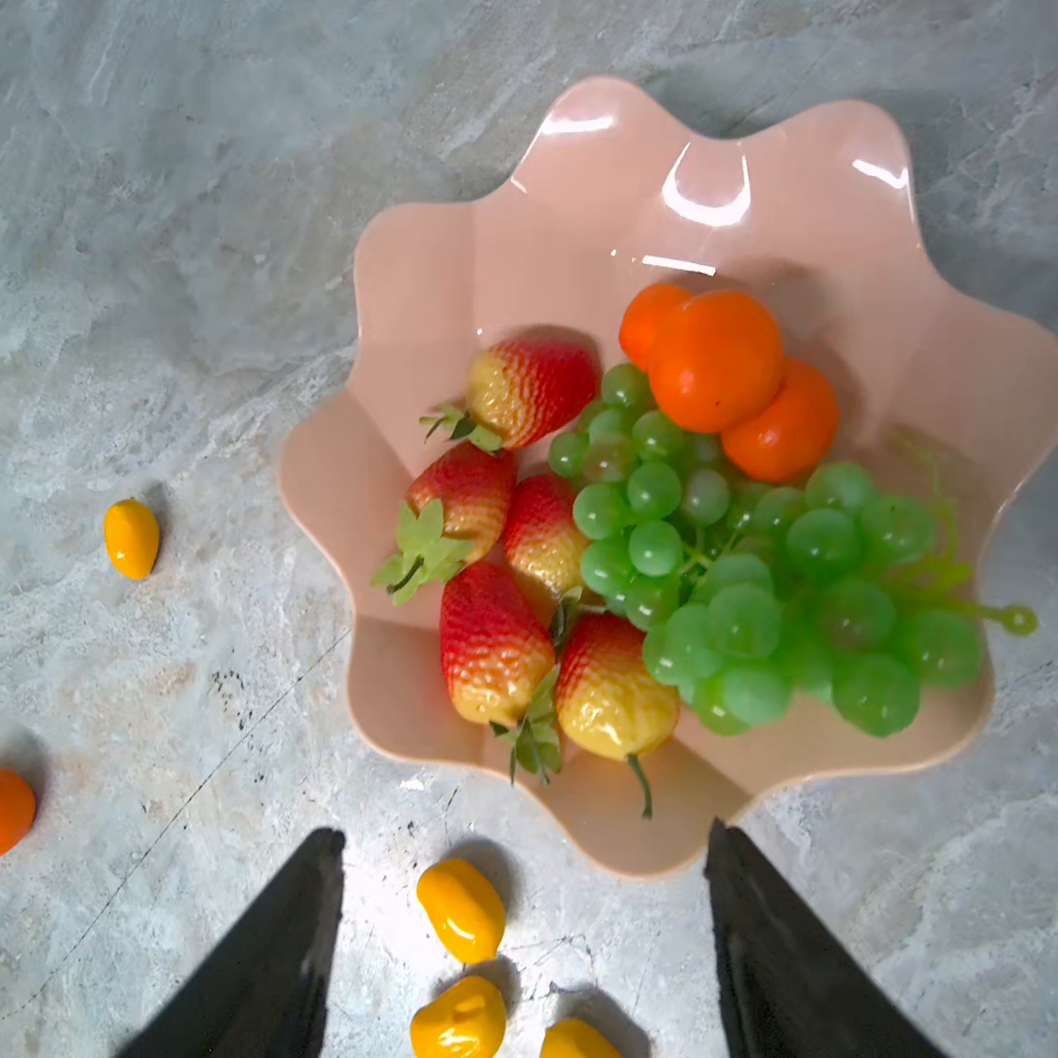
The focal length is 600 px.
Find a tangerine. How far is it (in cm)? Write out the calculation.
Position in the image: (717, 354)
Endpoints: (686, 302), (744, 418)
Apparent size = √((744 − 686)² + (418 − 302)²) = 130 px
Real size ≈ 4.0 cm
Distance from the camera = focal length × real size ÷ apparent size = 600 × 4.0 ÷ 130 = 18.5 cm
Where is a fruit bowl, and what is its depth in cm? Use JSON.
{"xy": [629, 204], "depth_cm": 24.4}
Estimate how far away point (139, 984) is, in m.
0.287
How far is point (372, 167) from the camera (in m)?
0.332
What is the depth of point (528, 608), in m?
0.218
